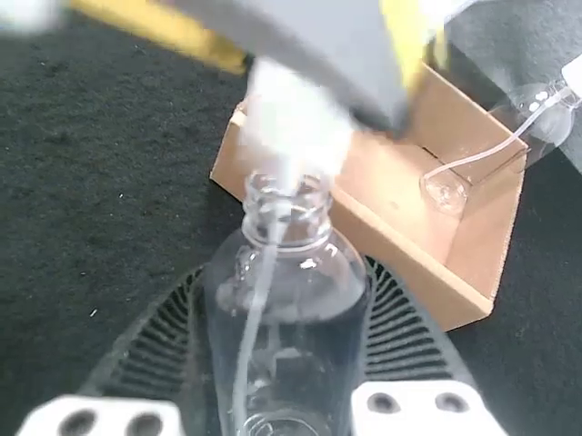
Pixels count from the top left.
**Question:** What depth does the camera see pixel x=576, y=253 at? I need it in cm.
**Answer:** ~32.7 cm

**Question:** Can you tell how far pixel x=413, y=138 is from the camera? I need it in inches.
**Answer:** ~12.5 in

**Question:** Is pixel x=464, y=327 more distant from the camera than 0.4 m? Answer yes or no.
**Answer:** no

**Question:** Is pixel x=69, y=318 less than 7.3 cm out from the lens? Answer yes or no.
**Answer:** no

